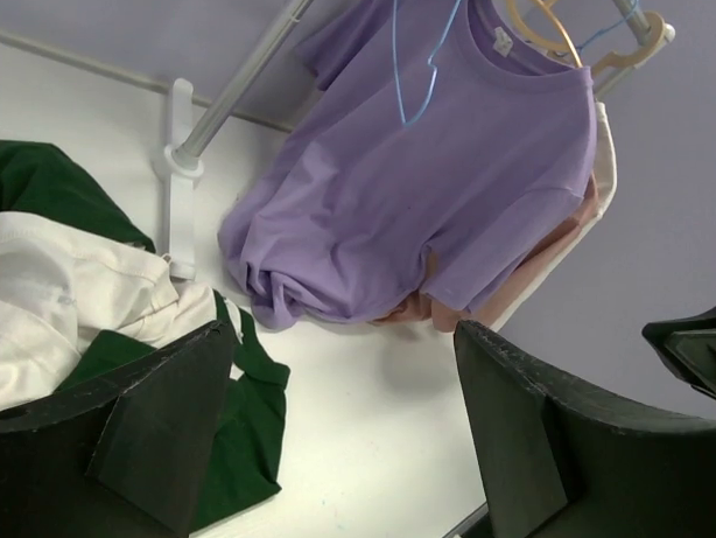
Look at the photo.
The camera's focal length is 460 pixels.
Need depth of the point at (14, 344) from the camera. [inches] About 12.5 in
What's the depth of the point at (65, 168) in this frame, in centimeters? About 42.6 cm
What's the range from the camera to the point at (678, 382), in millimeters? About 722 mm
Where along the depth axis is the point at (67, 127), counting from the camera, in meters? About 0.520 m
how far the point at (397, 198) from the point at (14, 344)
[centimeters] About 46.5 cm
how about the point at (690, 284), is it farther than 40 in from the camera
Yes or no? No
